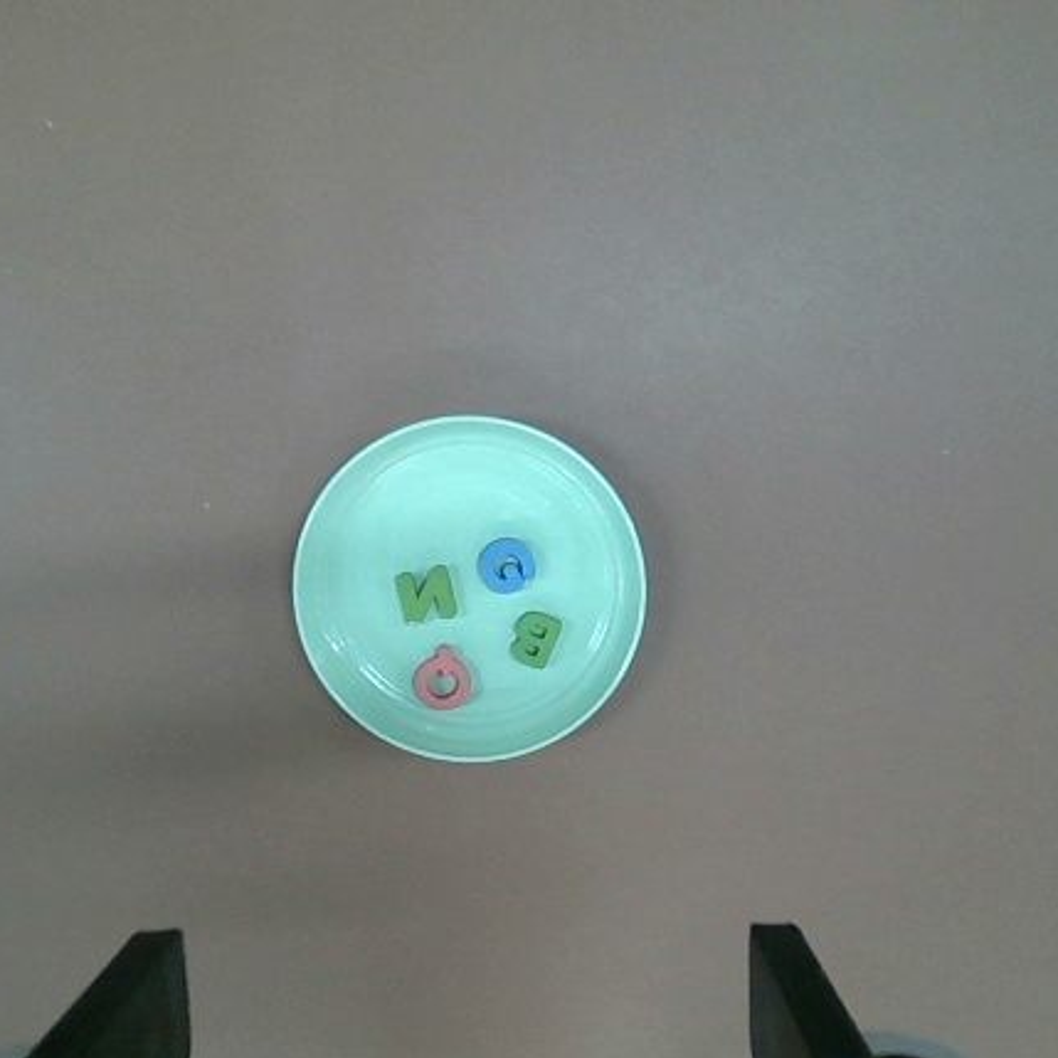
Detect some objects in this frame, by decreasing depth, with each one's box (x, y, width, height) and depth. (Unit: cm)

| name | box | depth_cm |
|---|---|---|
| green letter | [511, 612, 51, 56] | 55.6 |
| mint green plate | [293, 417, 353, 345] | 55.4 |
| green letter | [395, 565, 64, 59] | 54.9 |
| blue letter | [478, 538, 60, 56] | 54.8 |

